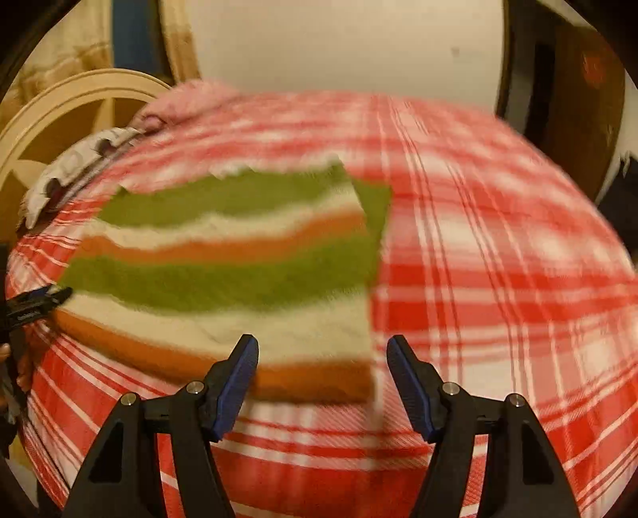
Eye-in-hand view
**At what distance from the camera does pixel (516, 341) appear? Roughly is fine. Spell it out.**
Fifteen centimetres.

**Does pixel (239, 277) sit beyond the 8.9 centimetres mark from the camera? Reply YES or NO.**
YES.

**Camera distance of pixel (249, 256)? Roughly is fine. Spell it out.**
Twenty centimetres.

